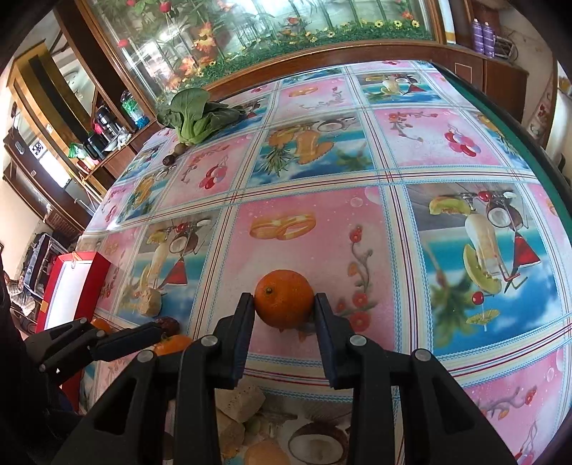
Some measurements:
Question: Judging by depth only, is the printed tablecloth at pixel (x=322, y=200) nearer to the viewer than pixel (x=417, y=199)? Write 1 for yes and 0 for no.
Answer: 0

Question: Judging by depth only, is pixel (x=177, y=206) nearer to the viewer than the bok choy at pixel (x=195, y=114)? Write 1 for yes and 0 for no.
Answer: 1

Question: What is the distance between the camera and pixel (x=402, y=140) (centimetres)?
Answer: Around 17.6 cm.

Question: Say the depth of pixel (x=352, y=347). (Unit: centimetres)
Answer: Around 7.2 cm.

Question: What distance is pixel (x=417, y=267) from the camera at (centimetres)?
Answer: Around 11.3 cm.

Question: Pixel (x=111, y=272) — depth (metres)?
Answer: Around 0.226 m.

